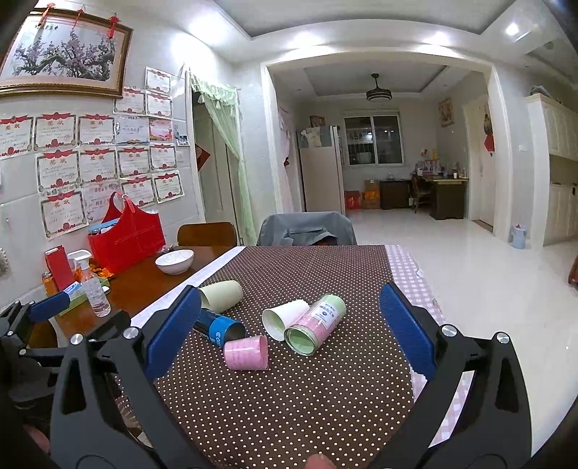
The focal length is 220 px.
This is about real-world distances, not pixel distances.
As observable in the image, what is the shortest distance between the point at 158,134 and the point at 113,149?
0.410 metres

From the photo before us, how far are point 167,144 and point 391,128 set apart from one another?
460.4 centimetres

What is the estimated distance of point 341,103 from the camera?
14.513 feet

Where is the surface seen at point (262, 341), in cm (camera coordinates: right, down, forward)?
(-4.7, 20.6, 35.2)

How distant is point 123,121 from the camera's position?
95.9cm

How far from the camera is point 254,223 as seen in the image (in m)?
2.688

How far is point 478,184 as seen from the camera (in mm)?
2752

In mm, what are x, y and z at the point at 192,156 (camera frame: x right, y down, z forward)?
(-789, -548, 1651)

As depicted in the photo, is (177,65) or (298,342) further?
(177,65)

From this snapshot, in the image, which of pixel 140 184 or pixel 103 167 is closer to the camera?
pixel 103 167

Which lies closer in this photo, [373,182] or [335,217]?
[335,217]

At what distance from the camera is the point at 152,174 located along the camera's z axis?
1.241m

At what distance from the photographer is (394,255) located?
71.3 centimetres

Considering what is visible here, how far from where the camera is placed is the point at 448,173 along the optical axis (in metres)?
3.638

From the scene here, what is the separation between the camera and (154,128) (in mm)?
1220

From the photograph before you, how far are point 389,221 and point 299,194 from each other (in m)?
1.635

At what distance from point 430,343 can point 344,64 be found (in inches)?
146.27

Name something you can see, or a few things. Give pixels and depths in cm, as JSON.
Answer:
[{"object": "pink-and-green can", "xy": [316, 319], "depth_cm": 36.9}]
